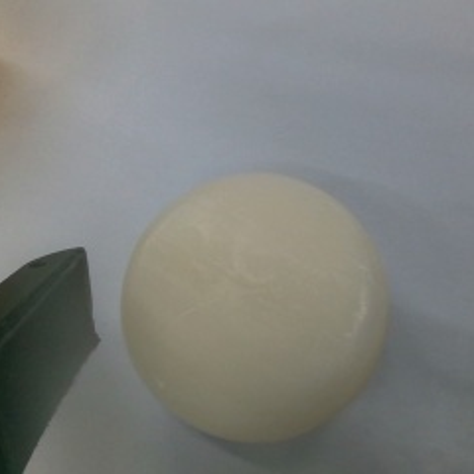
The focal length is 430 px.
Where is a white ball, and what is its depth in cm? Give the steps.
Position in the image: (255, 301)
Edges: (162, 401), (349, 214)
Size in pixels = sqrt((349 - 162)^2 + (401 - 214)^2) = 264 px
Real size ≈ 6.3 cm
Depth = focal length * real size / size in pixels = 430 * 6.3 / 264 = 10.3 cm
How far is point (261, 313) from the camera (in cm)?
9.9
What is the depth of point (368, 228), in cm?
14.0
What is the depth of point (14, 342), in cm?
6.5
